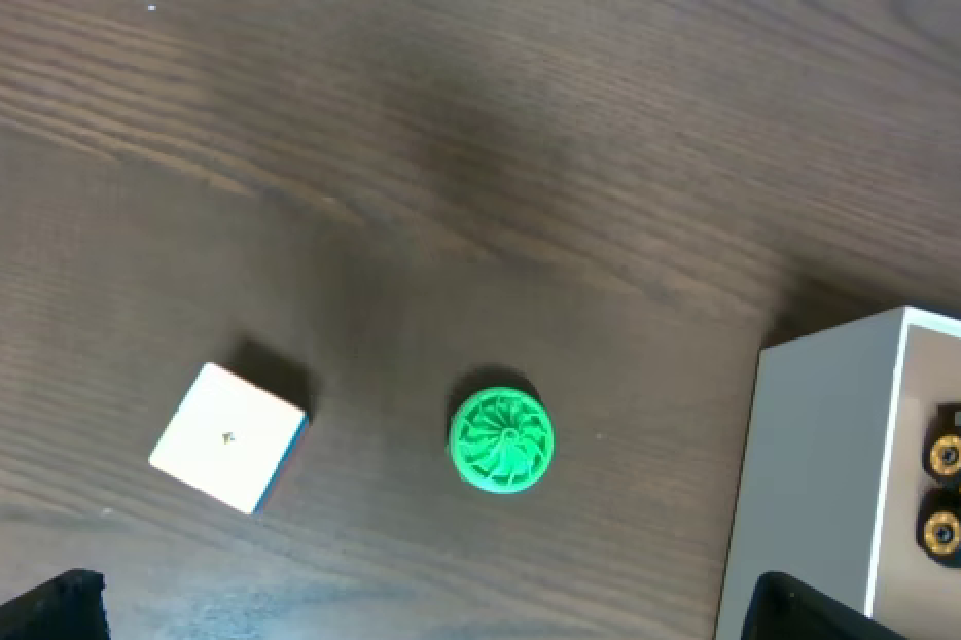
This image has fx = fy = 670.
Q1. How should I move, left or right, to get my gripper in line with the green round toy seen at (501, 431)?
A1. right

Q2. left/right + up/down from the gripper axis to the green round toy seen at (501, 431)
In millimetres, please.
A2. 42 millimetres to the right and 98 millimetres down

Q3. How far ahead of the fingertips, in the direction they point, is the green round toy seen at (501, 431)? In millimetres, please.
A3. 210 millimetres

